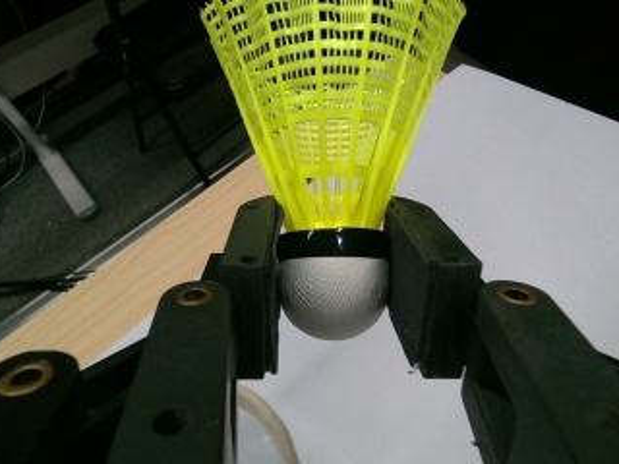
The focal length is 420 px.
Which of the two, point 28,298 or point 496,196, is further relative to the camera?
point 28,298

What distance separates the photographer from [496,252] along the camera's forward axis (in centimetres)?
34.7

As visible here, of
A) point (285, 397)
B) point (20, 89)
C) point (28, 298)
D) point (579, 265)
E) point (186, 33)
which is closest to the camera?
point (285, 397)

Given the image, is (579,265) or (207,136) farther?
(207,136)

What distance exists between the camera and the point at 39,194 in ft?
4.646

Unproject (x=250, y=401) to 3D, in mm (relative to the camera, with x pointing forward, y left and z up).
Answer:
(116, 16, -47)

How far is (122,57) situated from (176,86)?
0.518 feet

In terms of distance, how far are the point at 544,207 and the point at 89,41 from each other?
1.494 m

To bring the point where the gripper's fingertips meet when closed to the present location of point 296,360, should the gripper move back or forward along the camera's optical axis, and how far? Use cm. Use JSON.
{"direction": "forward", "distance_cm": 20.0}

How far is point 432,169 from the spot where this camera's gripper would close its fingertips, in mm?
318

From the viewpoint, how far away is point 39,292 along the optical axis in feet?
3.922

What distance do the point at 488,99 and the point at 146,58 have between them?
0.868 m

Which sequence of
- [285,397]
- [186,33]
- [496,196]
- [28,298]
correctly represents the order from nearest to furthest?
[285,397]
[496,196]
[186,33]
[28,298]

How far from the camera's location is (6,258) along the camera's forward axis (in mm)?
1281

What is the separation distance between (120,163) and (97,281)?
1.177m

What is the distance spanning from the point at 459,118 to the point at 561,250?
0.567 ft

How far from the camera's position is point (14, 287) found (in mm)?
1219

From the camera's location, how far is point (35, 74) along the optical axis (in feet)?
4.337

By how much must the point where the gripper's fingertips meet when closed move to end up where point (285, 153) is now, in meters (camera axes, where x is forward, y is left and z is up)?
(-0.029, 0.013, 0.023)

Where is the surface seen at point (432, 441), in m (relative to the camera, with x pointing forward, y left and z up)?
(0.274, -0.080, -0.137)

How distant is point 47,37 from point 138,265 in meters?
1.252

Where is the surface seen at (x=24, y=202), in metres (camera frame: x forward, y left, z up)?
(1.406, 0.971, 0.102)

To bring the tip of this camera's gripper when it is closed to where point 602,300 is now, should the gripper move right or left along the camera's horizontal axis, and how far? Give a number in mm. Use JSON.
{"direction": "right", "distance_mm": 211}

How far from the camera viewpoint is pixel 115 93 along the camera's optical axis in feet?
5.550

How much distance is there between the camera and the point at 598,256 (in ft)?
1.097

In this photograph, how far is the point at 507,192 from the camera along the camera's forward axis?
0.380m
